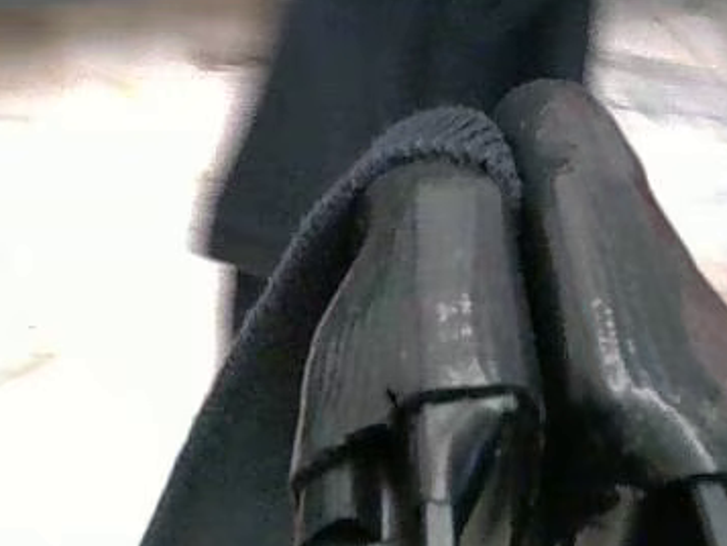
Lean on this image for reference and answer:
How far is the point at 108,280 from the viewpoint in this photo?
1.045m

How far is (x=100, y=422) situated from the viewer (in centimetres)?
91.9

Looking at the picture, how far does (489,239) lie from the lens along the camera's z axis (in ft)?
0.213

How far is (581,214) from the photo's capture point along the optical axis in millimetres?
68

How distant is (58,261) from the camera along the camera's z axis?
41.84 inches

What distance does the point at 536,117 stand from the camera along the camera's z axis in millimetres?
83

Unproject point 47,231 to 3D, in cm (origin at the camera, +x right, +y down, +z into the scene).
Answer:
(-41.1, -5.6, 109.6)

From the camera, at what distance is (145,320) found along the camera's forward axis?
39.69 inches

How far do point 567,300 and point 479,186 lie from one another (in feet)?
0.044

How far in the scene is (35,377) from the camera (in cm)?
95.1

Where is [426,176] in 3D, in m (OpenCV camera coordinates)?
(0.006, -0.008, 0.071)

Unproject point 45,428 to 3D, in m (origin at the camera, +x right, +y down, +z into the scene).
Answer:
(-0.336, 0.163, 0.912)

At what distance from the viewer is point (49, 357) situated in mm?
970
